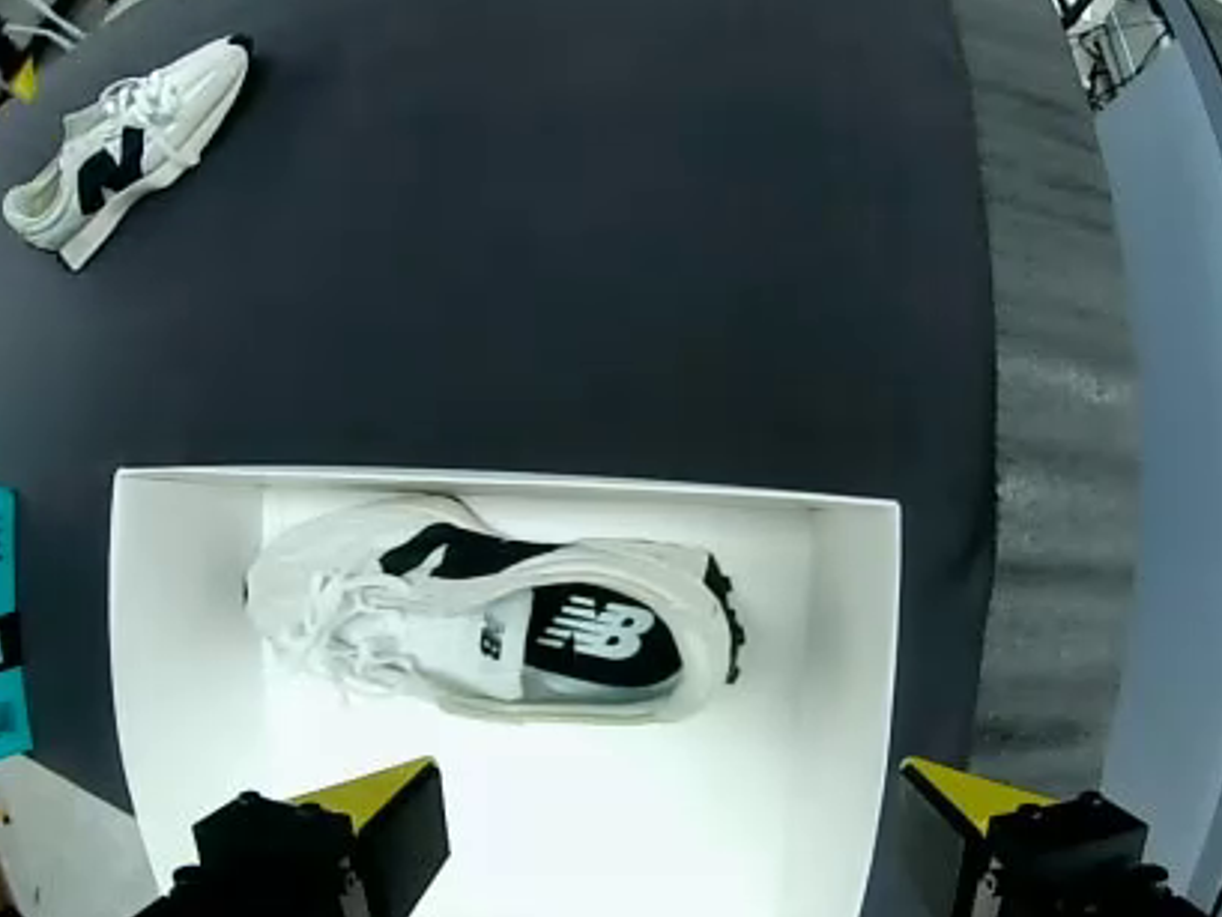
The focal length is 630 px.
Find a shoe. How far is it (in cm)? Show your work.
Position in the image: (395, 592)
Endpoints: (472, 716), (509, 537)
Apparent span = √((509 - 472)² + (716 - 537)²) = 183 px
Physical span ≈ 9.0 cm
Distance from the camera = focal length · physical span / apparent span = 630 · 9.0 / 183 = 31.0 cm
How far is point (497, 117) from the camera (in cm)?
36.3
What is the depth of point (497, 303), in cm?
36.5
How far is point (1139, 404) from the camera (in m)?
0.355
